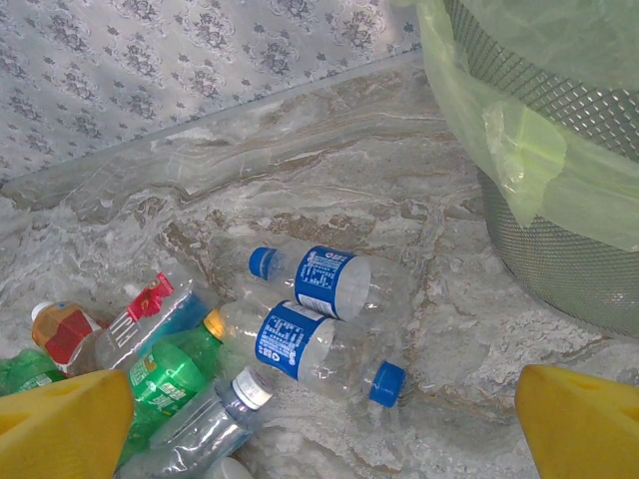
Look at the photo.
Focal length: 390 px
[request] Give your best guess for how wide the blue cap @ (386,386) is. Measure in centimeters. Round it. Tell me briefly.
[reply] The true width of the blue cap @ (386,386) is 2 cm.
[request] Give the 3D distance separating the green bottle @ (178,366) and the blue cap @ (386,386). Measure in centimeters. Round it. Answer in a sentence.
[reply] The green bottle @ (178,366) and the blue cap @ (386,386) are 18 cm apart.
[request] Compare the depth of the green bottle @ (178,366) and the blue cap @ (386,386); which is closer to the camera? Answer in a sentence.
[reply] From the camera's viewpoint, the closer of the green bottle @ (178,366) and the blue cap @ (386,386) is the blue cap.
